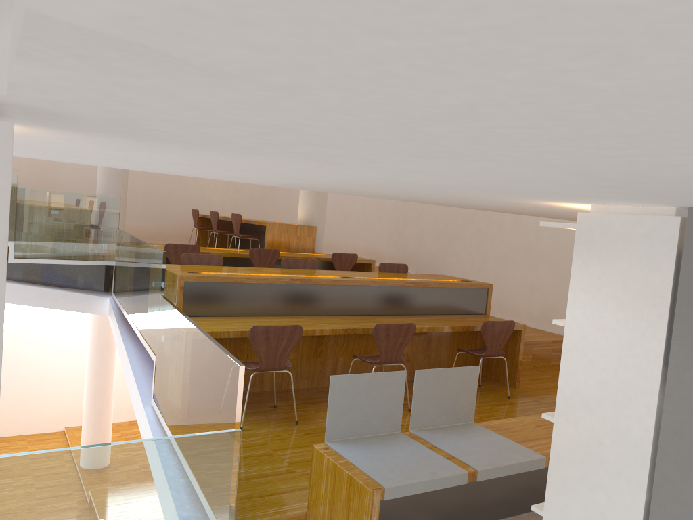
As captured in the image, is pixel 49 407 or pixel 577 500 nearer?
pixel 577 500

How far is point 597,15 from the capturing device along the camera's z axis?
12.7 inches

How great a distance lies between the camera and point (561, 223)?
203 cm

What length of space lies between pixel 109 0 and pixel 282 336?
12.2ft

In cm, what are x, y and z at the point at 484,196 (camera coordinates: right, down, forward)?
(47, -22, 206)

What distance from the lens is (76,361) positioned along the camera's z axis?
10.5 meters

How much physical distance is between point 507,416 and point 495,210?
215 cm

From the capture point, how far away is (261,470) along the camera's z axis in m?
3.34

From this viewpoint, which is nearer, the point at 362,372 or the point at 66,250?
the point at 362,372

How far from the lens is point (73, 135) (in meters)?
1.23

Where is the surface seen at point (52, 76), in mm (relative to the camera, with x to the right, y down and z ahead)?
(-305, -191, 623)

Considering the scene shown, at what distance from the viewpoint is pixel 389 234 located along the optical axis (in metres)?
10.1

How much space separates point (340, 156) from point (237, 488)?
244 cm

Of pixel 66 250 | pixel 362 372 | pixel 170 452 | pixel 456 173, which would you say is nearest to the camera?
pixel 456 173

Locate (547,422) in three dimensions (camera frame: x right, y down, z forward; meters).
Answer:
(1.20, 0.97, 3.58)

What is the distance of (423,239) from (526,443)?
6.25 m

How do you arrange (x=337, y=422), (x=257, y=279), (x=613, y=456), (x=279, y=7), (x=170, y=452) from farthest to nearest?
1. (x=257, y=279)
2. (x=337, y=422)
3. (x=170, y=452)
4. (x=613, y=456)
5. (x=279, y=7)

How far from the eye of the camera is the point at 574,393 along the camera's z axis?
1963 millimetres

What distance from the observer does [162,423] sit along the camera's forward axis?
404 cm

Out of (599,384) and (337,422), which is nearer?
(599,384)

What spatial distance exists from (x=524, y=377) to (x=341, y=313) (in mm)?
2191

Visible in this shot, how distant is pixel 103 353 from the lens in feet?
29.2

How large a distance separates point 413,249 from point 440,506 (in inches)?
251
